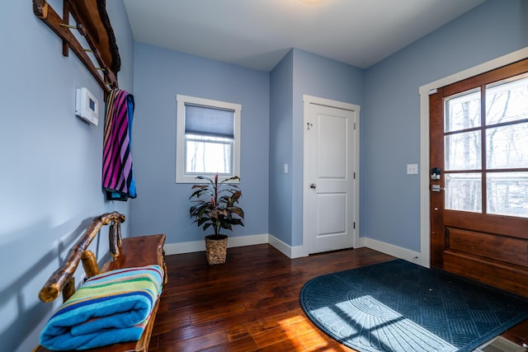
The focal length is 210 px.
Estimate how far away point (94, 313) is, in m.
0.665
